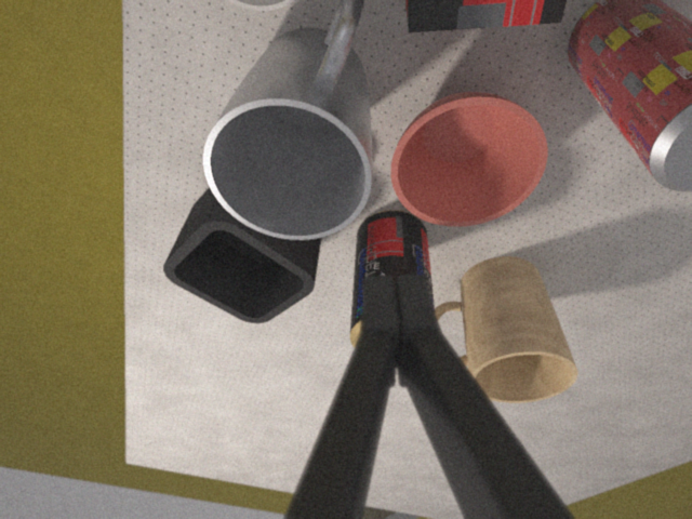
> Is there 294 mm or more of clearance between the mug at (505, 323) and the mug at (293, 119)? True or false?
False
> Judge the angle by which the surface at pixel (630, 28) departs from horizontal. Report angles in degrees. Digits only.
90
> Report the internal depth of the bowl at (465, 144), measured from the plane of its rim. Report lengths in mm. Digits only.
48
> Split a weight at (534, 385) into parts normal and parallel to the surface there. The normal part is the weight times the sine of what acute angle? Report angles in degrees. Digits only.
1
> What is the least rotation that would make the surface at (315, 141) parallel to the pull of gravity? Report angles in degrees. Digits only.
5
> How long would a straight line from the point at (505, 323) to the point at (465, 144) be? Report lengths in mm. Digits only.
153
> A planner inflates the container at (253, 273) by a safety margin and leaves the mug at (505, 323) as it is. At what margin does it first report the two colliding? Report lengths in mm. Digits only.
129
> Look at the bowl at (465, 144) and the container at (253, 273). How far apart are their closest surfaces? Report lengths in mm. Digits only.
91
